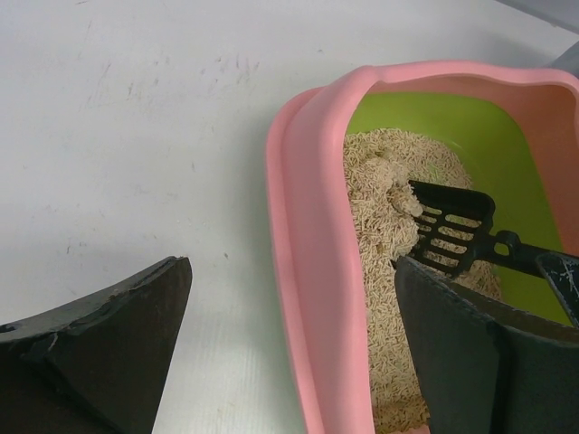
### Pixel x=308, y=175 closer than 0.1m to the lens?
No.

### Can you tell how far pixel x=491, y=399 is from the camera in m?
0.075

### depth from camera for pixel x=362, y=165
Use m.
0.355

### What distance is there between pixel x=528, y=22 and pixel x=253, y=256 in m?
0.530

